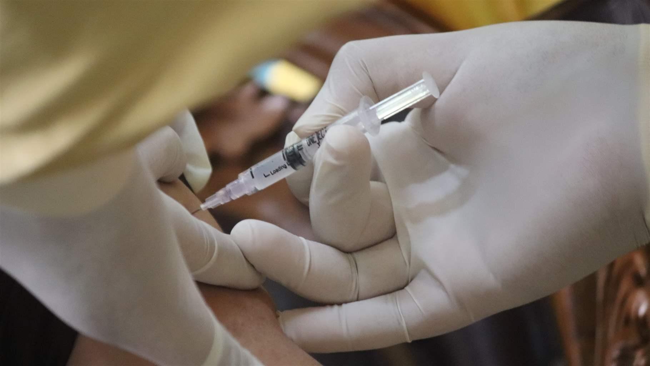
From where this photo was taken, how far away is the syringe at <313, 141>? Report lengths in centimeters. Roughly 18.9 cm.
